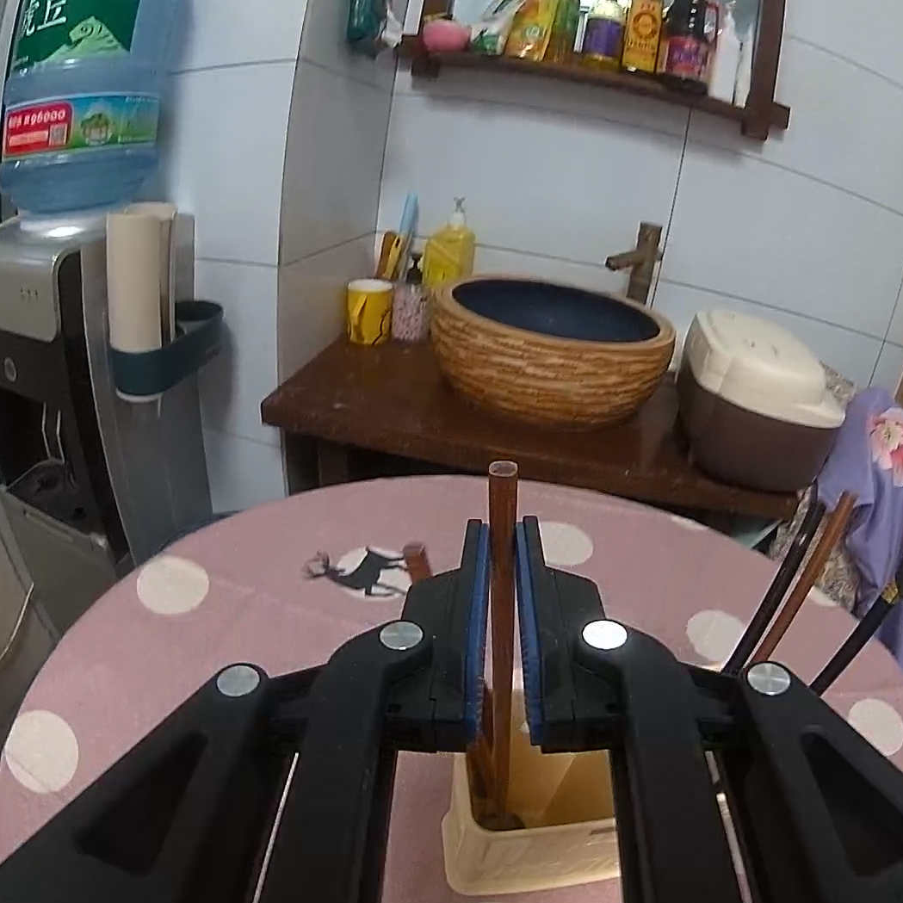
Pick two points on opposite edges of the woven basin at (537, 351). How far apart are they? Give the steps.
Real size ~ 33.7 cm
Edges: (432, 328), (660, 378)
Size in the image = sqrt((660 - 432)**2 + (378 - 328)**2) = 233 px
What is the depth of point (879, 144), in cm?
83.4
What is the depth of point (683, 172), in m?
0.941
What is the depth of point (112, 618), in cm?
32.6
